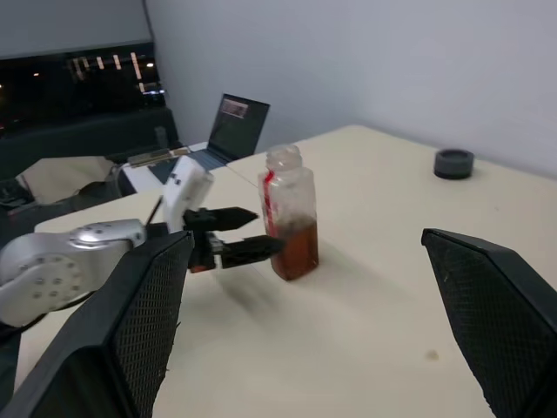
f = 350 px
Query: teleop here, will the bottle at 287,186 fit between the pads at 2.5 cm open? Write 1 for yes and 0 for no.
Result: 0
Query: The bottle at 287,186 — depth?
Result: roughly 34.7 cm
